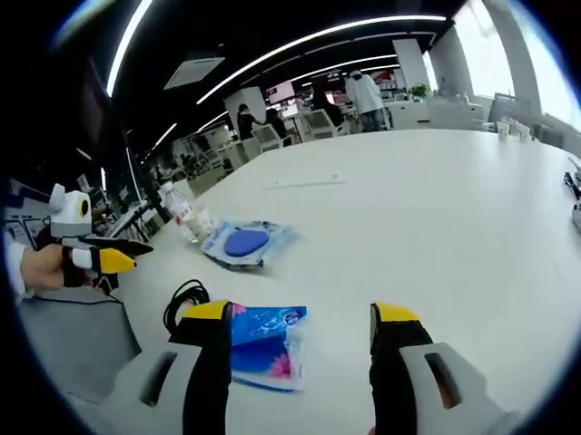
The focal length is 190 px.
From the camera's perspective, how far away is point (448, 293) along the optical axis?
0.524 feet

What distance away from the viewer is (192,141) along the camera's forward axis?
4.837 meters

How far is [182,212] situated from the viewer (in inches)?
16.68

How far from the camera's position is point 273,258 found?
319 mm

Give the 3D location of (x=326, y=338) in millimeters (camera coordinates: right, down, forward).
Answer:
(30, 127, 179)

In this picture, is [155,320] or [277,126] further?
[277,126]

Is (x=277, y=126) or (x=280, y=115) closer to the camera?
(x=277, y=126)

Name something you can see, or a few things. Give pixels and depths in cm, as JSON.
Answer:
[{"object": "tissue pack", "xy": [263, 344], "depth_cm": 16.7}]

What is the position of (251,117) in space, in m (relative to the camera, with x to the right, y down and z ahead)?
(-0.914, -2.025, 3.257)

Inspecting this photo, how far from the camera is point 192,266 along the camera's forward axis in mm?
376

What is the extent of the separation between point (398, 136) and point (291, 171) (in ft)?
1.659

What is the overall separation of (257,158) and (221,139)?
5.081 meters

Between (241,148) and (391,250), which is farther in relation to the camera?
(241,148)

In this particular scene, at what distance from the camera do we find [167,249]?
0.498 meters

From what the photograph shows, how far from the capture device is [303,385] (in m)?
0.138

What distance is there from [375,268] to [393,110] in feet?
9.645

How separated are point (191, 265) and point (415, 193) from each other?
51.1 cm

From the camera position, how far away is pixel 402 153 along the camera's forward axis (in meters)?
0.527
